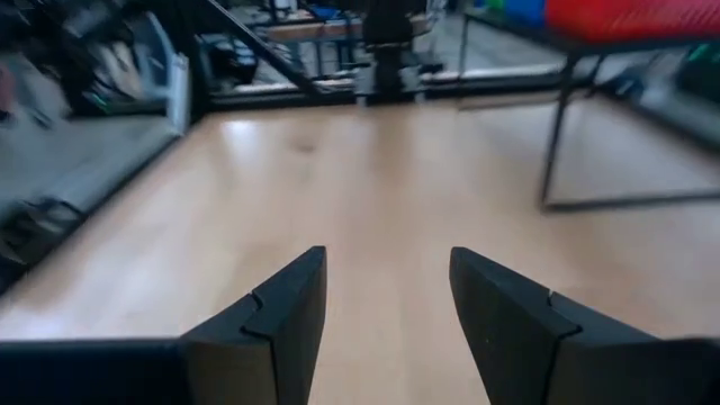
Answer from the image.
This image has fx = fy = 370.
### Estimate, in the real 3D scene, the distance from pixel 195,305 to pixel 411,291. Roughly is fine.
7 inches

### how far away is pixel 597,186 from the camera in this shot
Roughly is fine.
15 inches

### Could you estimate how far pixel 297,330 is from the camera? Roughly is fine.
3 inches

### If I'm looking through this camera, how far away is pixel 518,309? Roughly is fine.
3 inches

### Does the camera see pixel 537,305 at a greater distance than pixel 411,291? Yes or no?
no

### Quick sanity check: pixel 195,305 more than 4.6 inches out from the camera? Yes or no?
yes

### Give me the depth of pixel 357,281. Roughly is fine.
12 inches

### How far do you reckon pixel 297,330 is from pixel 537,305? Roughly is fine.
2 inches

